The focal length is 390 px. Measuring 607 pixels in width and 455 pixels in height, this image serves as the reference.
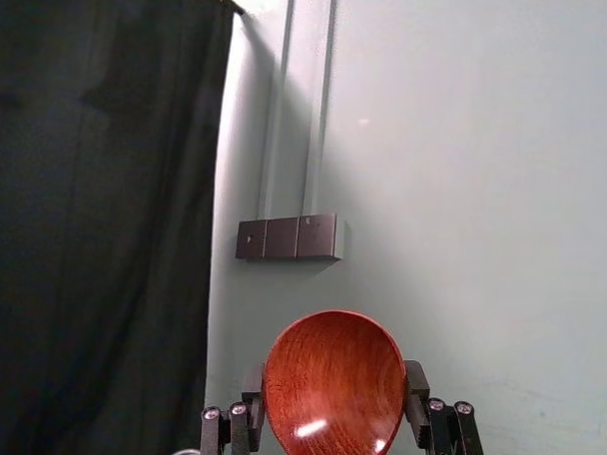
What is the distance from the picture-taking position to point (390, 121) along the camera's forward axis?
79.7 centimetres

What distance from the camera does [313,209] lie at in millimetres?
865

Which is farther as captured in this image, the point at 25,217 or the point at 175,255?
the point at 175,255

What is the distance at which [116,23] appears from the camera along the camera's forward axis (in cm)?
87.6

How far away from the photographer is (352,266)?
0.783 meters

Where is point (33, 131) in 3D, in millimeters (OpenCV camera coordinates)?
(-512, -183, 744)

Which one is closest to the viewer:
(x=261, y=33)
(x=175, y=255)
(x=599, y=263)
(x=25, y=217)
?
(x=599, y=263)

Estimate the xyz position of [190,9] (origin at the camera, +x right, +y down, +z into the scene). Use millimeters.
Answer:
(-294, -567, 1022)

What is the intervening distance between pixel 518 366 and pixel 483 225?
0.228 metres

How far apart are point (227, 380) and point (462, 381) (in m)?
0.530

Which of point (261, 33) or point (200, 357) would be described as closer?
point (200, 357)

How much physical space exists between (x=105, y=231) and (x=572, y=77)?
903 mm

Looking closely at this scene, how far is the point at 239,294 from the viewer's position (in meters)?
0.940

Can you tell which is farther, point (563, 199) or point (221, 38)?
point (221, 38)

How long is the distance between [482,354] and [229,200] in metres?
0.659

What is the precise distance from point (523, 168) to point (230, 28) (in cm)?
87.0

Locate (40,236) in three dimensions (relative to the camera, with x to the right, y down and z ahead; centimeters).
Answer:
(-49.3, 1.8, 73.3)

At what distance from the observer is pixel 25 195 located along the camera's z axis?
723mm

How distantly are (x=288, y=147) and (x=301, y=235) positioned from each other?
0.810 ft

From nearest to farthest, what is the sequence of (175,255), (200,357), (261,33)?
(200,357), (175,255), (261,33)

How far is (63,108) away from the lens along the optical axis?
30.88 inches

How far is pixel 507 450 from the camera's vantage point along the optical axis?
1.884ft

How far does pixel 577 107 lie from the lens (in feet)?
2.006
